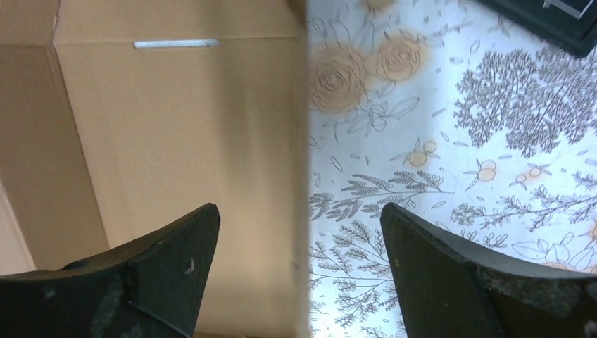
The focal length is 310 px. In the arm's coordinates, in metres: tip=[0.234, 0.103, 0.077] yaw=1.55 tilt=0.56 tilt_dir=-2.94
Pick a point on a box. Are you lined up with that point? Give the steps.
Box: at (170, 75)
Spot straight below the gripper: (315, 165)
Error right in the image ≈ -0.100 m
Error up in the image ≈ 0.062 m
Image right, in the arm's axes = (cos(yaw), sin(yaw)) = (cos(1.55), sin(1.55)) = (0.021, 1.000)
Image up, in the arm's axes = (-sin(yaw), cos(yaw)) = (-1.000, 0.021)
Move = error right × image right + error up × image up = -0.100 × (0.021, 1.000) + 0.062 × (-1.000, 0.021) = (-0.064, -0.099) m
Target = tip + move = (0.234, 0.103) + (-0.064, -0.099) = (0.170, 0.004) m
Distance to move = √((-0.064)² + (-0.099)²) = 0.118 m
Lined up (within 0.02 m)? 0.118 ≥ 0.02, so no
